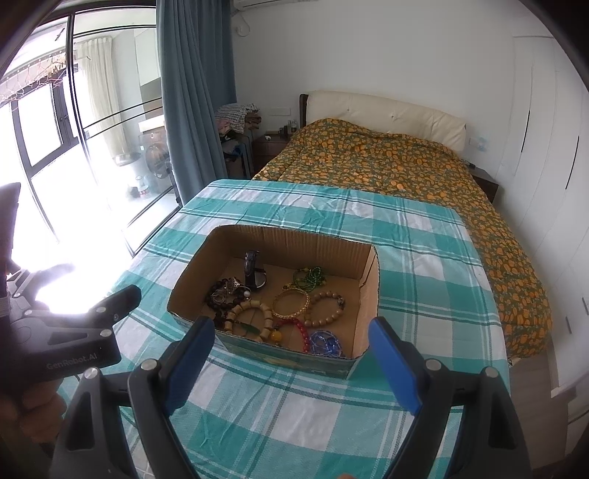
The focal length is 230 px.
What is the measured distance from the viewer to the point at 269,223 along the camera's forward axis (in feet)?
1.861

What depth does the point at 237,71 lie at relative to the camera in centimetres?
190.4

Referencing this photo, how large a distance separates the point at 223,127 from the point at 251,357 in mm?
2177

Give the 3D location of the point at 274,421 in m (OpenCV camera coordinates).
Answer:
(-0.022, 0.227, 0.248)

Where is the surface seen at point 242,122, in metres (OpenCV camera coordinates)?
(-0.493, -1.348, 1.988)

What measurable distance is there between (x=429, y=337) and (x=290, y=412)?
259 millimetres

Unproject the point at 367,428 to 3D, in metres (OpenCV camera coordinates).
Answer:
(0.105, 0.237, 0.228)

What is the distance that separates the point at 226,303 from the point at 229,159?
2.027 metres

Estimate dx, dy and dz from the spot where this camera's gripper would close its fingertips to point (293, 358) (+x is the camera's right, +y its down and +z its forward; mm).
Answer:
(3, 94, 136)

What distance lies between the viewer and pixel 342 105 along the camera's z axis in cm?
179.6

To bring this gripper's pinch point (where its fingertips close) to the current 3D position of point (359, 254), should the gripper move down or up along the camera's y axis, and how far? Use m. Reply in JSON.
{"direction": "up", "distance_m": 0.037}

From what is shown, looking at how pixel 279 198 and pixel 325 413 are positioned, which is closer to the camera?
pixel 325 413

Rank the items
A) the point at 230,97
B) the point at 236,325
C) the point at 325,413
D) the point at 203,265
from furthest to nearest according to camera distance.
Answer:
the point at 230,97 > the point at 203,265 > the point at 236,325 > the point at 325,413

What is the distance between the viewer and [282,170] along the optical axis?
1.502m

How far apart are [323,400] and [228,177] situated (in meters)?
2.225

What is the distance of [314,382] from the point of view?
28.9cm

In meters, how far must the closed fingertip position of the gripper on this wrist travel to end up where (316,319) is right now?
0.246

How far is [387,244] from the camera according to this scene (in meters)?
0.492

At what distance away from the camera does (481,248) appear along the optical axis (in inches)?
33.54

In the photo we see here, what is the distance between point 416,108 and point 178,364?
2438mm

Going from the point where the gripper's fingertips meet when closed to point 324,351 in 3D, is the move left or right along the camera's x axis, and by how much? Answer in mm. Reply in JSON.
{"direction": "right", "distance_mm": 50}

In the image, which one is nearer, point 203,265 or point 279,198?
point 203,265

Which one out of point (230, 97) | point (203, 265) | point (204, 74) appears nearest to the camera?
point (203, 265)

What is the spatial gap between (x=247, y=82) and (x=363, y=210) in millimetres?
2399

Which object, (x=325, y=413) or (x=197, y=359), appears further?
(x=325, y=413)

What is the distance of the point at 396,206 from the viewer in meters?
0.614

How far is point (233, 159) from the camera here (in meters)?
2.117
